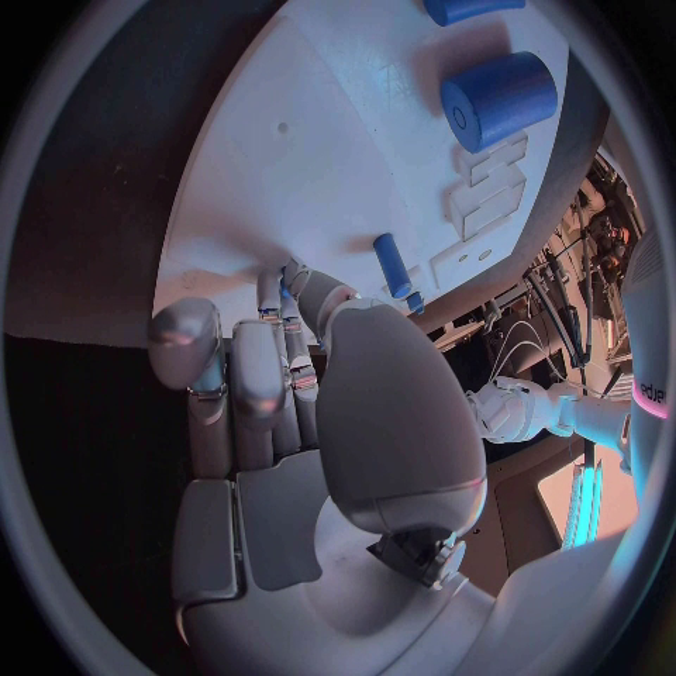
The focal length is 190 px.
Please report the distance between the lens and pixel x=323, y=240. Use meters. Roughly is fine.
0.13
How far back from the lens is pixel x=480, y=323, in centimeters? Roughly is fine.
126
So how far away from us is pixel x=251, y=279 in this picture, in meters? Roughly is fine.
0.14
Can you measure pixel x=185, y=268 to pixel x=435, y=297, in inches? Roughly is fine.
15
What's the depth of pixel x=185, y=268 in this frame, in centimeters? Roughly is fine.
11
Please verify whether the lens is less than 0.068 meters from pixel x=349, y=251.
Nope.
